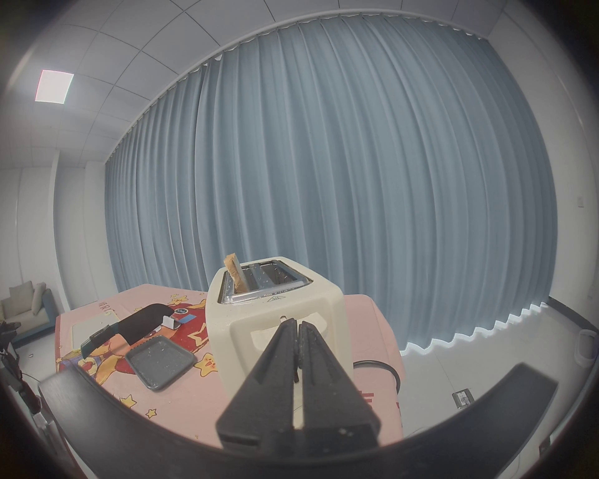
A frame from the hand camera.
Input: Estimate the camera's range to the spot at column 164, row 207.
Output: 130.8 centimeters or so.
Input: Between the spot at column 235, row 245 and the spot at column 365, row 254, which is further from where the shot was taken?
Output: The spot at column 235, row 245 is the more distant one.
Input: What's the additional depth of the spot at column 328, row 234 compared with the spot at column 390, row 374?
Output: 77.9 centimeters more distance.
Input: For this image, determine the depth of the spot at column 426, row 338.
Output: That's 84.3 centimeters.
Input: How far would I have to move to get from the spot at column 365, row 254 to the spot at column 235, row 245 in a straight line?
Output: Somewhere around 88.8 centimeters.
